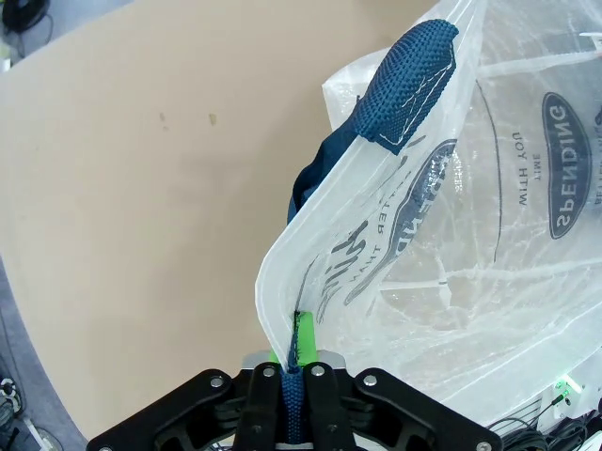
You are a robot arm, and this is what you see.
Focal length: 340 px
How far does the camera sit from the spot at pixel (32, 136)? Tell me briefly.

The spot at pixel (32, 136) sits 323 millimeters from the camera.

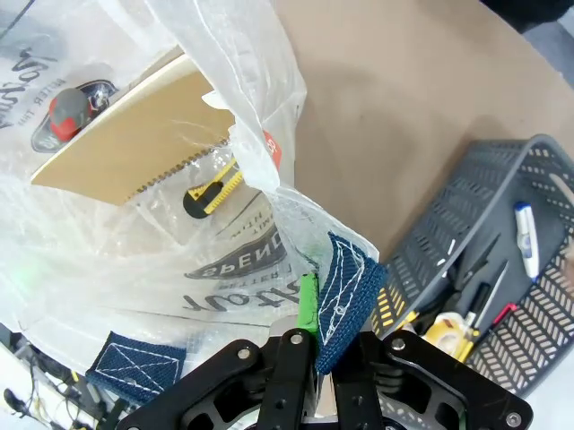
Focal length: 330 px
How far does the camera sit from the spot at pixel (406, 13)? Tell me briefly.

The spot at pixel (406, 13) sits 298 millimeters from the camera.

